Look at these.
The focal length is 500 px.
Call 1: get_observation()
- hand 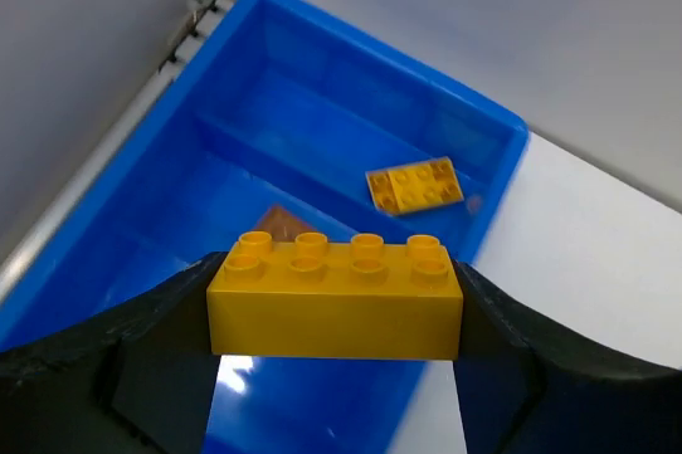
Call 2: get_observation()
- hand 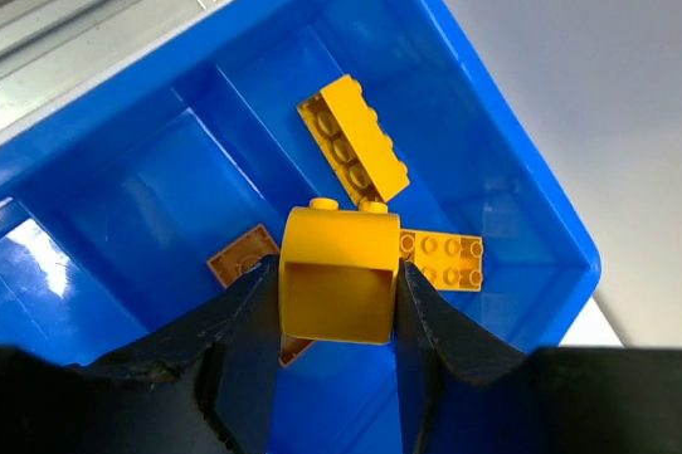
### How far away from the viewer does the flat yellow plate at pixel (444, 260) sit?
27.9cm

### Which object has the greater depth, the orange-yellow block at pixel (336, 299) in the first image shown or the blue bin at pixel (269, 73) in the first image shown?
the blue bin

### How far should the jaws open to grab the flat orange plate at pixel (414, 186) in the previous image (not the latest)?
3.4cm

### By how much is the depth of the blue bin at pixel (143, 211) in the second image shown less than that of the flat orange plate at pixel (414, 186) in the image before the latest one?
12.6cm

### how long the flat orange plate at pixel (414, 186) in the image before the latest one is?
6.4cm

